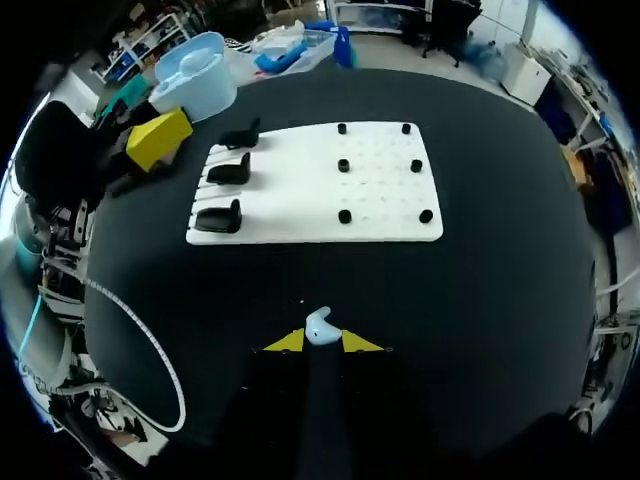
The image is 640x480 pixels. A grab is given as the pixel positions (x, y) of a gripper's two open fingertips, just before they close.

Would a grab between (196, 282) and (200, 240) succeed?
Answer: No

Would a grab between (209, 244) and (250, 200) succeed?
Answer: Yes

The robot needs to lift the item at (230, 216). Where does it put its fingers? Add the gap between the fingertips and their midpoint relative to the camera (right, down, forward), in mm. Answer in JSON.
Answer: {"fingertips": [[222, 245], [227, 204]], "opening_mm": 49, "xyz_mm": [-111, -30, 215]}

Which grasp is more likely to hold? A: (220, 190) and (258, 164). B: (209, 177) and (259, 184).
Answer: B

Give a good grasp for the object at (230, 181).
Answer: [[230, 195], [237, 162]]

